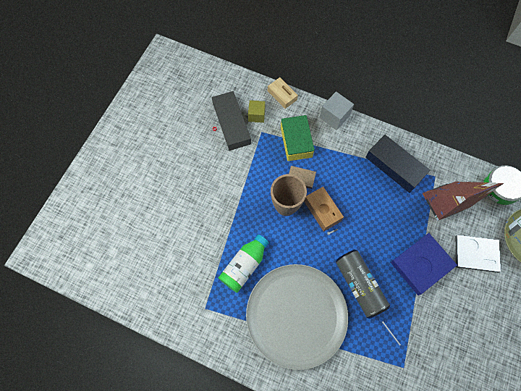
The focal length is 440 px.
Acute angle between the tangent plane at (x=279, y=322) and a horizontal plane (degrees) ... 0 degrees
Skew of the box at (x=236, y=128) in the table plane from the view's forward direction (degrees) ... 19 degrees
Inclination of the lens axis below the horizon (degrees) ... 70 degrees
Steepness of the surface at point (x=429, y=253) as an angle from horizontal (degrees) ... 0 degrees
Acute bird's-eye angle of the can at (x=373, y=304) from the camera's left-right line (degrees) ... 63 degrees
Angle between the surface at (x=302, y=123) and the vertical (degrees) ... 90 degrees
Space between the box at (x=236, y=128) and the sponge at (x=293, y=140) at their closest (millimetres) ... 76 mm
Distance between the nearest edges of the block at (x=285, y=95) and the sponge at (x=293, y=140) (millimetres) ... 46 mm
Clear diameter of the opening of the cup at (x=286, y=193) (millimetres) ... 65 mm
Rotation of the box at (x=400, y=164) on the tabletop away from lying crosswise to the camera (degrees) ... 44 degrees
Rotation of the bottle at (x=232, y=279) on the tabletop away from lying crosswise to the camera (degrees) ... 53 degrees
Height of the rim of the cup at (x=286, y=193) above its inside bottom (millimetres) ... 95 mm
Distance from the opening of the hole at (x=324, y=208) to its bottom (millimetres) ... 9 mm
